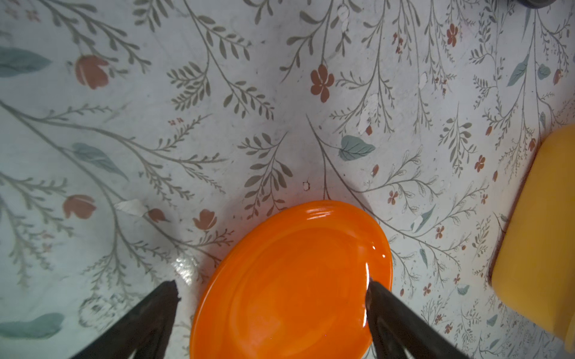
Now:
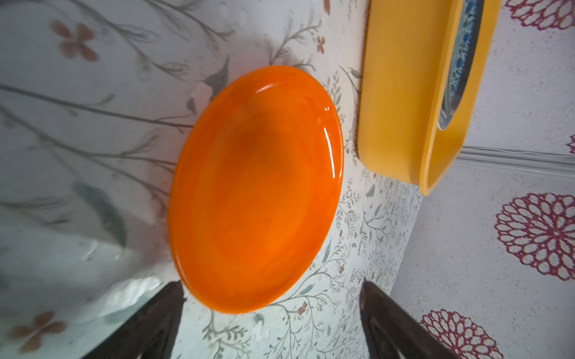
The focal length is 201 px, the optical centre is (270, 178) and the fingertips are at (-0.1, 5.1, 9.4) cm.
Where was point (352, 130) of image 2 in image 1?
[490, 259]
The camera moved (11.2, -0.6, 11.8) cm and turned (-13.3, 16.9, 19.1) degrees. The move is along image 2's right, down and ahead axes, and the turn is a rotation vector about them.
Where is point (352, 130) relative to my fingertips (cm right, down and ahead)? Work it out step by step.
Match in image 1: (490, 259)
Lens distortion: small
With the camera's turn undone = (490, 259) rotated by (13.3, -16.9, -19.1) degrees = (390, 149)
Disparity in x = 390 − 352 = 38 px
Pixels from centre = 390 − 270 = 120 px
Depth = (focal length × move right − pixels from centre × move ahead) / disparity = (201 × 11.2 − 120 × 11.8) / 38 = (2251.2 − 1416) / 38 = 835.2 / 38 = 22.0 cm
Right of the camera ≈ 9.0 cm
Down from the camera ≈ -4.8 cm
From the fingertips = (right, down, depth) − fingertips = (9.0, -4.8, 22.0) − (-0.1, 5.1, 9.4) = (9.1, -9.9, 12.6) cm
Between the fingers? no
